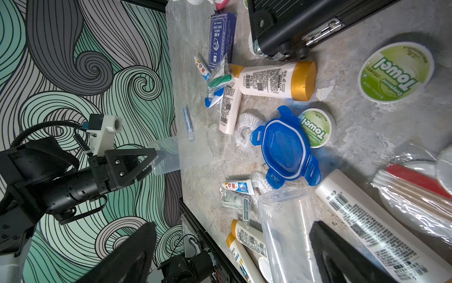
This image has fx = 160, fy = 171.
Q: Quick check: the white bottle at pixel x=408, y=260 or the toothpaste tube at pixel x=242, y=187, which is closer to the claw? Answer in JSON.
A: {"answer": "white bottle"}
